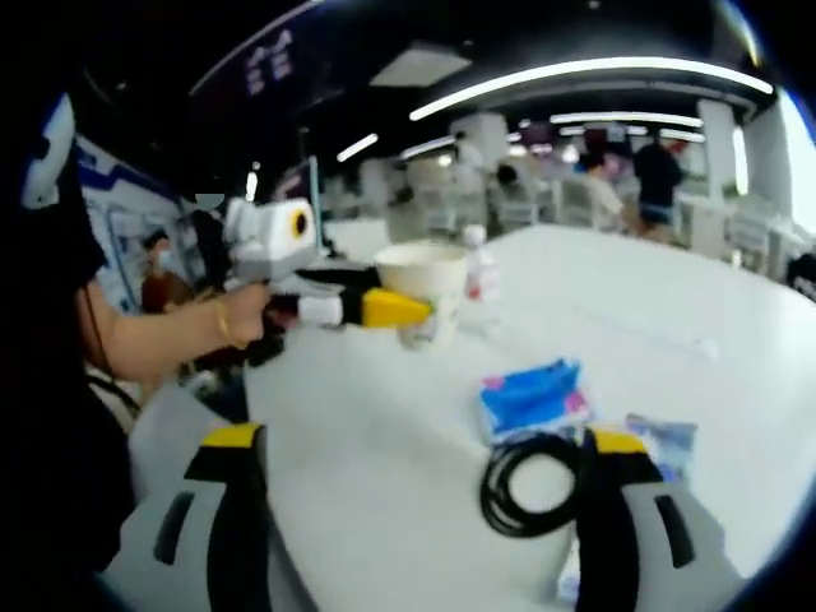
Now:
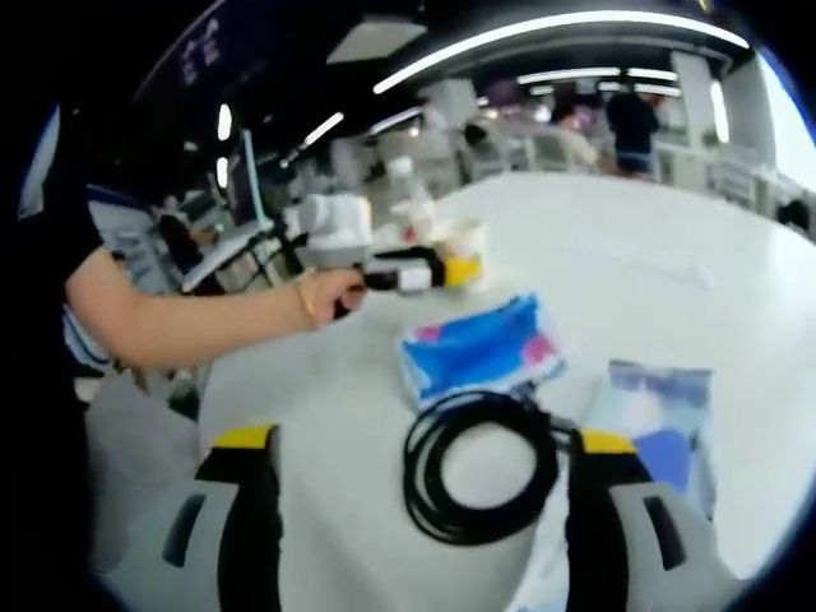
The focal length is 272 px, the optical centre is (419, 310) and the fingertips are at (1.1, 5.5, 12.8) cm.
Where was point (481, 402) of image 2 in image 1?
[536, 439]
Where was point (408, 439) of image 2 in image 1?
[486, 464]
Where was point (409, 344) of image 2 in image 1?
[483, 393]
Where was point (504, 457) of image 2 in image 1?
[551, 477]
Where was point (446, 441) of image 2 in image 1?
[512, 466]
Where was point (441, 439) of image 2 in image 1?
[509, 464]
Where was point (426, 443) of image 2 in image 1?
[496, 466]
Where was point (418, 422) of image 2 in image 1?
[494, 452]
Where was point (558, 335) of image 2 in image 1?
[590, 393]
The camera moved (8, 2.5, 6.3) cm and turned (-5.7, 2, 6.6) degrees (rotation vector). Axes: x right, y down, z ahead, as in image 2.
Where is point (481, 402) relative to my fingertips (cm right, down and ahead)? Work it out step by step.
Match in image 1: (536, 439)
Lens distortion: too large to triangulate
Depth by eye: about 19.3 cm
Right of the camera: about 4.7 cm
Down from the camera: about 6.9 cm
Offset = (right, down, depth) - fingertips = (4.7, 6.9, 19.3) - (1.1, 5.5, 12.8) = (3.6, 1.4, 6.5) cm
Between the fingers? no
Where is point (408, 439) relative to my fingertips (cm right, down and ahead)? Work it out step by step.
Match in image 1: (486, 464)
Lens distortion: too large to triangulate
Depth by eye: about 17.6 cm
Right of the camera: about -0.8 cm
Down from the camera: about 9.0 cm
Offset = (right, down, depth) - fingertips = (-0.8, 9.0, 17.6) - (1.1, 5.5, 12.8) = (-1.9, 3.5, 4.8) cm
Between the fingers? no
